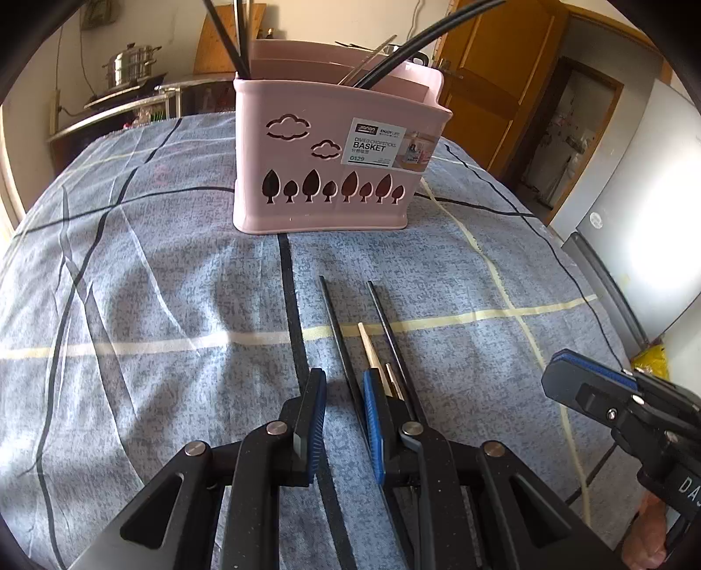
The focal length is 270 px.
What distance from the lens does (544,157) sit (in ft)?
7.52

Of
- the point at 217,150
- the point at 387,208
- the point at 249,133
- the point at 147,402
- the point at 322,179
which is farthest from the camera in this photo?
the point at 217,150

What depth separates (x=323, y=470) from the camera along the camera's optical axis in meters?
0.10

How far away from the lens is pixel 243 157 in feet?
0.46

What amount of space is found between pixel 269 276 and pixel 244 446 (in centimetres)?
11.0

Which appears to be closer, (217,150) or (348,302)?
(348,302)

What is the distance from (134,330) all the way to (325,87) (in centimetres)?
17.2

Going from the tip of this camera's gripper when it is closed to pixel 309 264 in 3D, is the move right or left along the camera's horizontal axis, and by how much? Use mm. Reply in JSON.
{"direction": "left", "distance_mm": 24}

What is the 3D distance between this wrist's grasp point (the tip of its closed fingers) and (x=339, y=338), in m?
0.02

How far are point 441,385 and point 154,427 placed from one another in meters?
0.15

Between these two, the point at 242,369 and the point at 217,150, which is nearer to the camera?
the point at 242,369

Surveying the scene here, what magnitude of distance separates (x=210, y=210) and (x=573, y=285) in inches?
15.56

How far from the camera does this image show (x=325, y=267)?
0.563 ft

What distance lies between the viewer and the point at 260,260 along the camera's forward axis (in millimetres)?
164

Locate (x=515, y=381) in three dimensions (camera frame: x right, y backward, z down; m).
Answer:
(0.111, -0.149, 0.049)

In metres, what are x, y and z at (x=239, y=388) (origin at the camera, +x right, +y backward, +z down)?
(-0.050, -0.115, 0.038)

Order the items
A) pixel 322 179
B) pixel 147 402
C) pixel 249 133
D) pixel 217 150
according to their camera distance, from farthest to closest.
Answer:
1. pixel 217 150
2. pixel 322 179
3. pixel 249 133
4. pixel 147 402

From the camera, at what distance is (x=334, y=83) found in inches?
5.56

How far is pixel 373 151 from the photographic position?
0.522 feet

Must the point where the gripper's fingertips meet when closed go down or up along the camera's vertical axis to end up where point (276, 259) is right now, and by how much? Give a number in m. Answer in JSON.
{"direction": "up", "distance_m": 0.065}

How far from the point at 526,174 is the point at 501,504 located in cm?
366.3

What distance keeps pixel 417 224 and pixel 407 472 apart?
0.21 m

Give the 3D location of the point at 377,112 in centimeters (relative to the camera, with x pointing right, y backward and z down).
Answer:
(1.8, -13.4, -12.0)

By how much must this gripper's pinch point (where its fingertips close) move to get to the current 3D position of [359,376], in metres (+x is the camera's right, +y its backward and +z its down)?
(0.006, -0.002, 0.000)

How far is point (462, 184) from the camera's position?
32.2cm

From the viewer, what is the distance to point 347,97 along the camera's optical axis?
0.12m

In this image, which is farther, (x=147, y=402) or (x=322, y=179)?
(x=322, y=179)
